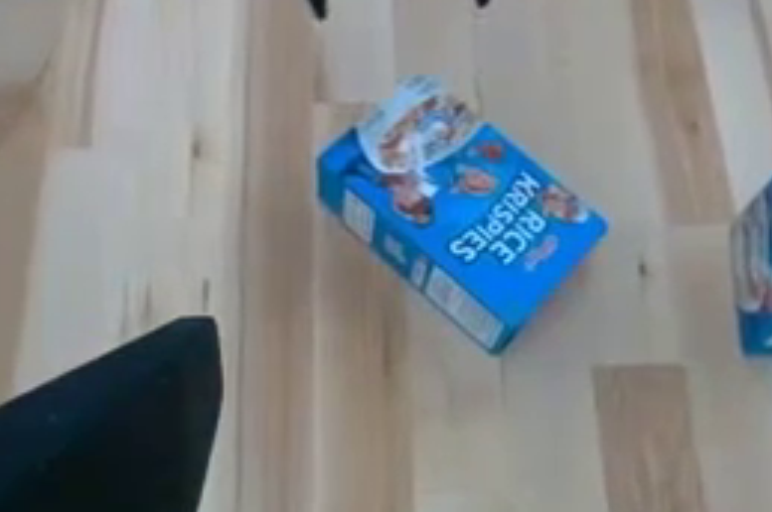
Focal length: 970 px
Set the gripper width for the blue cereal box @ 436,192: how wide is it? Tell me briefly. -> A grasp on the blue cereal box @ 436,192 requires a jaw opening of about 8.2 centimetres.
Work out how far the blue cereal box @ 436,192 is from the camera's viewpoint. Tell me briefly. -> The depth of the blue cereal box @ 436,192 is 45.1 centimetres.
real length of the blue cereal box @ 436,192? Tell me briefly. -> In real life, the blue cereal box @ 436,192 is about 11.9 centimetres long.
